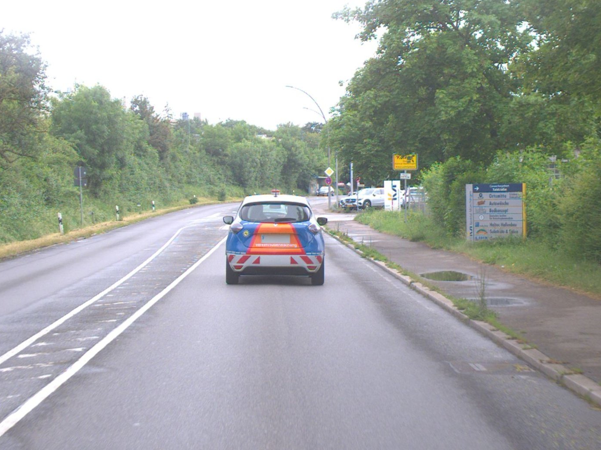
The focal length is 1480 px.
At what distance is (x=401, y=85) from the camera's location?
43.3 meters

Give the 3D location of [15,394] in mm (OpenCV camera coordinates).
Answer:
(-2147, 1272, 11196)

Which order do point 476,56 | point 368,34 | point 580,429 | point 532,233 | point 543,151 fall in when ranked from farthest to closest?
point 368,34 > point 476,56 > point 543,151 > point 532,233 > point 580,429

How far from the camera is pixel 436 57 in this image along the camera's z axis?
139ft

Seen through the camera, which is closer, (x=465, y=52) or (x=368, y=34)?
(x=465, y=52)

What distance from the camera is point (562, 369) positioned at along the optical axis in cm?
1269

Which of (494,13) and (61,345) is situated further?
(494,13)

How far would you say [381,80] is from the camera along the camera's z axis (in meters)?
43.6

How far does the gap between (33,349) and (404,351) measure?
3.66m

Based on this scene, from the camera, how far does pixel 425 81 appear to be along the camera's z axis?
43660 millimetres

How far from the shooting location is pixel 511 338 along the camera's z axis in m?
15.5

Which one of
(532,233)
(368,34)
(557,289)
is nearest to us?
(557,289)

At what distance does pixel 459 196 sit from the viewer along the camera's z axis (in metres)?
49.4

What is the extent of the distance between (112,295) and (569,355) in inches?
398

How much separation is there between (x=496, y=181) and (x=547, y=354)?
1122 inches

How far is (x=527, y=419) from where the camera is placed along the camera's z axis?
1018cm

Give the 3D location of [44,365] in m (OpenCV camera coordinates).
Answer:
(-2.27, 1.24, 13.20)

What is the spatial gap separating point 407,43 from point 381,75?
62.8 inches

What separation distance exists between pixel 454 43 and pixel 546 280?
18.0 metres

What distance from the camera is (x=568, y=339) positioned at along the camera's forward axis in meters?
15.0

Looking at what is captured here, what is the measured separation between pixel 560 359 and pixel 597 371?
3.53 feet

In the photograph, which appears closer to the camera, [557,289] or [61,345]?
[61,345]

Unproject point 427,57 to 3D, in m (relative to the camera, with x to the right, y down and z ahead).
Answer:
(3.53, -4.64, 41.34)
